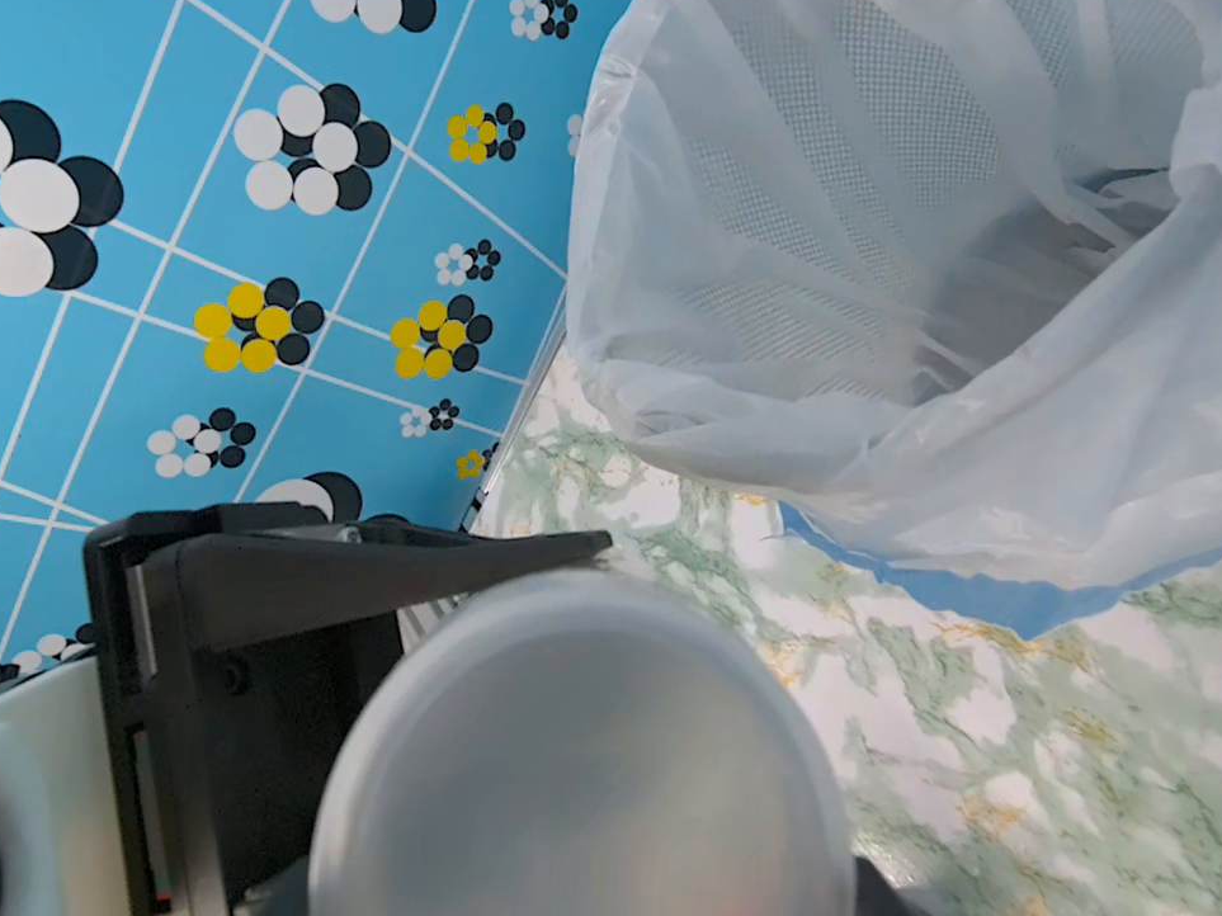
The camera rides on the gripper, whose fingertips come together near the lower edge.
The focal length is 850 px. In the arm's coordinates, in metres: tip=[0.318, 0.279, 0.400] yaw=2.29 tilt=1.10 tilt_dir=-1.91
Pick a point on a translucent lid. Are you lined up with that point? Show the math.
Translucent lid: at (585, 878)
Where the gripper would land if lowered vertically: (561, 907)
Offset right in the picture ≈ 0.010 m
Offset up in the picture ≈ 0.003 m
Picture right, in the arm's axes = (cos(yaw), sin(yaw)) = (cos(2.29), sin(2.29)) = (-0.659, 0.752)
Picture up, in the arm's axes = (-sin(yaw), cos(yaw)) = (-0.752, -0.659)
Move = offset right × picture right + offset up × picture up = 0.010 × (-0.659, 0.752) + 0.003 × (-0.752, -0.659) = (-0.009, 0.006) m
New position = tip + move = (0.318, 0.279) + (-0.009, 0.006) = (0.309, 0.285) m
Distance to move = √((-0.009)² + 0.006²) = 0.011 m
Lined up (within 0.02 m)? 0.011 < 0.02, so yes
